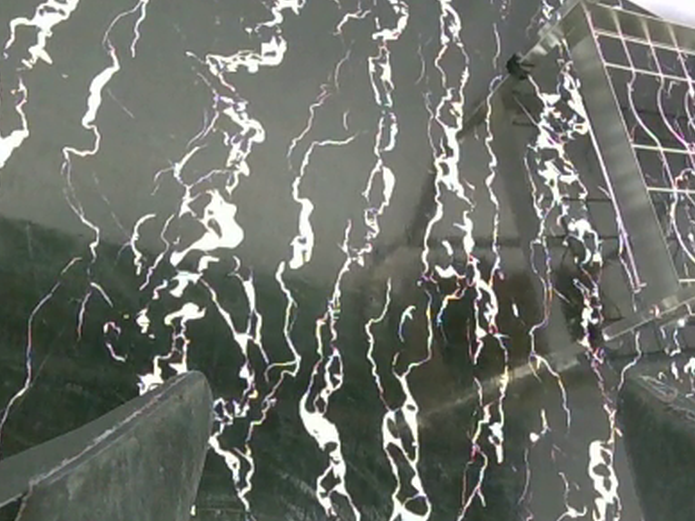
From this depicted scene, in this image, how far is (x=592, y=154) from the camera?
62.0cm

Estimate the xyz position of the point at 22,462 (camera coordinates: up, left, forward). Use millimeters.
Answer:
(-27, 44, 98)

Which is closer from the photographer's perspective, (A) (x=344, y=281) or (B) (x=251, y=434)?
(B) (x=251, y=434)

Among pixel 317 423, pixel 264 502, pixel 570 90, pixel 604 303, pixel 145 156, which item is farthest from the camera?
pixel 570 90

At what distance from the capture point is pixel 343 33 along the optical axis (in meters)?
0.56

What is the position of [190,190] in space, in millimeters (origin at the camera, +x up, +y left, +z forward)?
(43, 97, 453)

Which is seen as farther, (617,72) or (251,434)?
(617,72)

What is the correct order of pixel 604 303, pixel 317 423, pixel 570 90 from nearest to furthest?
pixel 317 423
pixel 604 303
pixel 570 90

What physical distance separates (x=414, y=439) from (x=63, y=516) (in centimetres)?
37.1

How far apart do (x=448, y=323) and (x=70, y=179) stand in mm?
255

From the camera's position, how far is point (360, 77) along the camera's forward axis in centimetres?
54.7

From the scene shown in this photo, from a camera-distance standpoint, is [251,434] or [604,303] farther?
[604,303]

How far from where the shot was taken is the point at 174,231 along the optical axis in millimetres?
438

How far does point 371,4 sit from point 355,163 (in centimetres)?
15.9

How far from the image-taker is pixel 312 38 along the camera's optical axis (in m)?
0.54

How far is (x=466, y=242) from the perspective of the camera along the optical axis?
0.52 m

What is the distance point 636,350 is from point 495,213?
16.3 centimetres

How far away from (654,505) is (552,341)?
0.41m

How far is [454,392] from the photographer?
1.527 ft

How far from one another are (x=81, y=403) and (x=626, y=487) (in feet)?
1.22

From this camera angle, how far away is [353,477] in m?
0.42

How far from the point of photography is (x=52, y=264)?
1.322ft

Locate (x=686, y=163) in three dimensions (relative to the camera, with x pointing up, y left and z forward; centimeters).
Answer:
(9.8, -34.1, 67.3)
